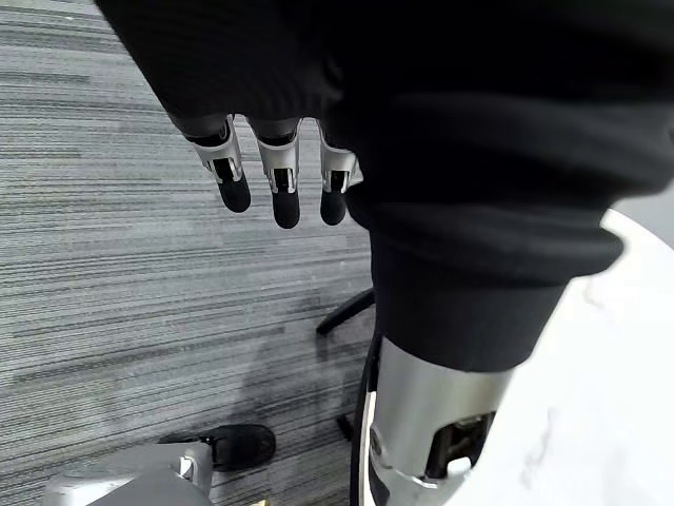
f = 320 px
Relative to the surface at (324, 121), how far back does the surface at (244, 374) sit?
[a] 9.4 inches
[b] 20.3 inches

[b]

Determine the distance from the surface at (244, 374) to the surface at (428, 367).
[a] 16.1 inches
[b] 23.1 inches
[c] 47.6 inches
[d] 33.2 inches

[b]

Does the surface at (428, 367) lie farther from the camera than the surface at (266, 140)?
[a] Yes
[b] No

[b]

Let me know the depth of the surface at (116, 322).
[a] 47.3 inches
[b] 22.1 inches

[b]

